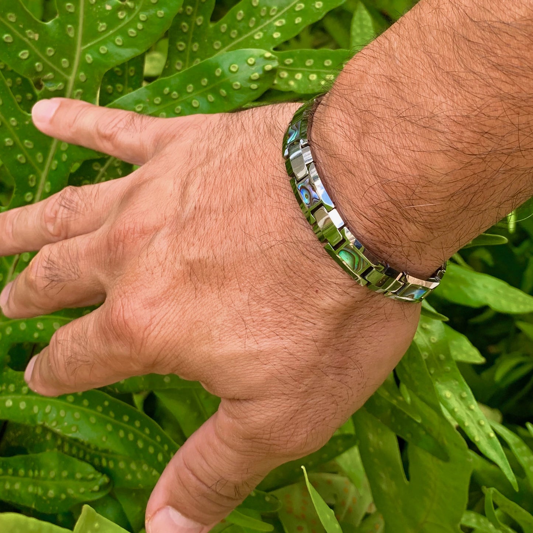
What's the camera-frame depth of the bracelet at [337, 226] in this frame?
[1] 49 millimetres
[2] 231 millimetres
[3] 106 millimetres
[2]
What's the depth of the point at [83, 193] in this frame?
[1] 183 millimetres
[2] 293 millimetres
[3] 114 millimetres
[2]
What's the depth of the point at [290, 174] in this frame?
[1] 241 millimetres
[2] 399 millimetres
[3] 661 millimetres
[1]
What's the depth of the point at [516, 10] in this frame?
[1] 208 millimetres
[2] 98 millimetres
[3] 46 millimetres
[1]
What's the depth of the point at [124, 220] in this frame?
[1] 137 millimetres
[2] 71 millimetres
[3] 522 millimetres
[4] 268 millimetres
[4]
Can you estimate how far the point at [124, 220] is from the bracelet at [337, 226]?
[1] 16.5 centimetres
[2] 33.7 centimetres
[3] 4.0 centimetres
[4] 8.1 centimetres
[4]
